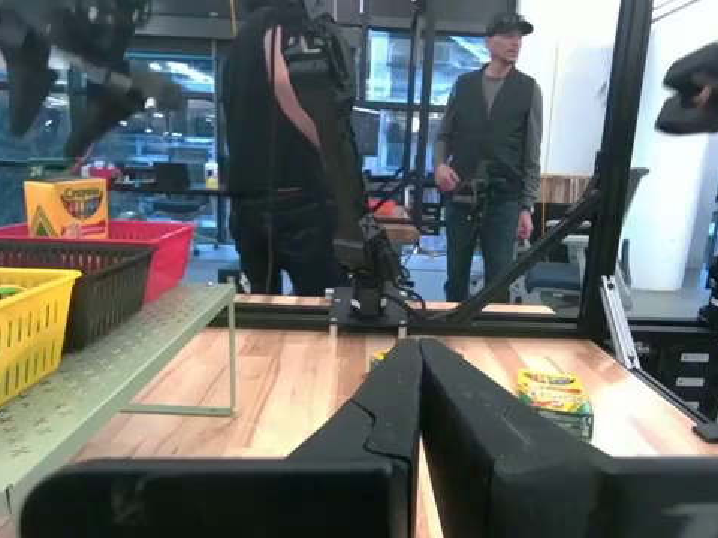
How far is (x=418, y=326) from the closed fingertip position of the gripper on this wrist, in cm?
68.0

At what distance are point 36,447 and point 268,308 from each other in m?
0.62

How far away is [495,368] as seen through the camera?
2.136ft

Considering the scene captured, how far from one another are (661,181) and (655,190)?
2.89 inches

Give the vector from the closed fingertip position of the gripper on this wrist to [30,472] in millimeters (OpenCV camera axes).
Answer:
(-151, 65, 96)

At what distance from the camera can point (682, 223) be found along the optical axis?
340.4cm

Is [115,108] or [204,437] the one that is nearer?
[115,108]

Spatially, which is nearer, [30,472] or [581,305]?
[30,472]

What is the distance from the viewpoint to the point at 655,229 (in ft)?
11.42

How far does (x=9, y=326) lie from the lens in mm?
236

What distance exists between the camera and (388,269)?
29.56 inches

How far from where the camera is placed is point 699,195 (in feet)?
11.25

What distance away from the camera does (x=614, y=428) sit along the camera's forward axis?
507mm

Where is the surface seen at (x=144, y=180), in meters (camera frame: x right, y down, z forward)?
(-1.529, -0.635, 3.519)

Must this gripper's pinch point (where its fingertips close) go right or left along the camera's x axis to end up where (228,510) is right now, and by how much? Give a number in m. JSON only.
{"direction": "left", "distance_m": 0.024}

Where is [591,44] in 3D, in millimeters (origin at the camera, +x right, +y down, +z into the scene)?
(1782, -1723, 3631)

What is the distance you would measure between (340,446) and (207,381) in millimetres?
561

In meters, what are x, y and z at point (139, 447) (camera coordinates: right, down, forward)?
(-0.201, 0.165, 0.449)

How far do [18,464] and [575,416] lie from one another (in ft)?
1.53

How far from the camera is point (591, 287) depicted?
0.75 m

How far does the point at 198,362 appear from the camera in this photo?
0.64 meters

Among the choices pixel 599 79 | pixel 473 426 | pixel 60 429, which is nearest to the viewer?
pixel 473 426

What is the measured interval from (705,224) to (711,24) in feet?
4.64

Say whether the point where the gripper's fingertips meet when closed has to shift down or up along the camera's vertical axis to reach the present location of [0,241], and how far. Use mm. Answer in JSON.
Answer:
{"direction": "up", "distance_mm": 42}

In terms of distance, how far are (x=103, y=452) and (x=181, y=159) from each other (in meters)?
3.36

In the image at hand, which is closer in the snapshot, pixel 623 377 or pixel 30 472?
pixel 30 472

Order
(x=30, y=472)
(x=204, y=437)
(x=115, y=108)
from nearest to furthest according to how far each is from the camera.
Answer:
(x=30, y=472) → (x=115, y=108) → (x=204, y=437)
